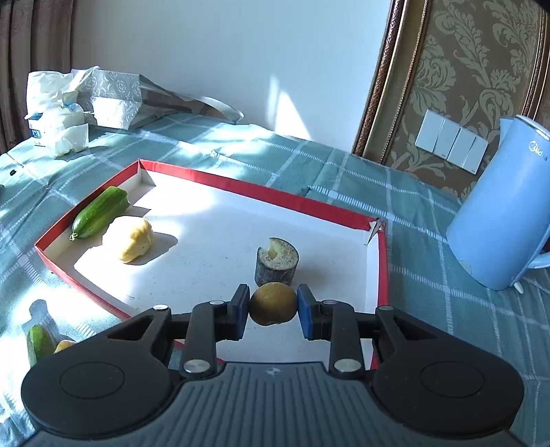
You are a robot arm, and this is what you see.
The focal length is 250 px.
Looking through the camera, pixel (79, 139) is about 35 centimeters away.
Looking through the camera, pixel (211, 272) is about 23 centimeters away.
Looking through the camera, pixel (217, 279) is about 22 centimeters away.
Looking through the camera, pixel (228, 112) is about 50 centimeters away.
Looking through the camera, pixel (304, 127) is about 65 centimeters away.
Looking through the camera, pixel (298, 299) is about 13 centimeters away.
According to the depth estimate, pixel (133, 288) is 20 centimeters from the camera.
